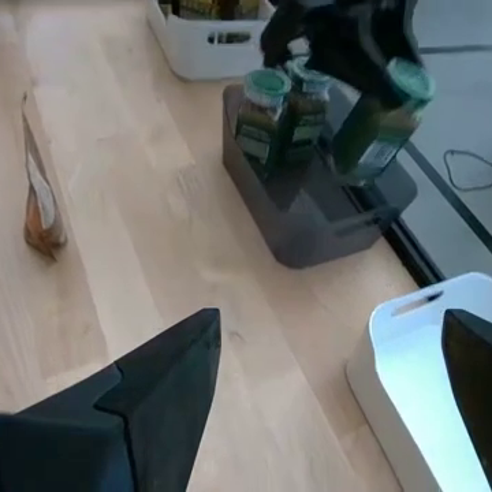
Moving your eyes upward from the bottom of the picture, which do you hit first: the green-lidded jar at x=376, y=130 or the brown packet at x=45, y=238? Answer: The brown packet.
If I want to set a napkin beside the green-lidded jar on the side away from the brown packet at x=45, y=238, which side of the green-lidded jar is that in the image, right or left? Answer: Right.
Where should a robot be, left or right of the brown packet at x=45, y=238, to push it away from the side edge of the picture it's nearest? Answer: Left.
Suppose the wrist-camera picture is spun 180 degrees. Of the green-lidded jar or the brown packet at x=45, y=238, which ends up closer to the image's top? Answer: The brown packet.
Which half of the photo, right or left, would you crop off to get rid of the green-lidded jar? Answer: Right.
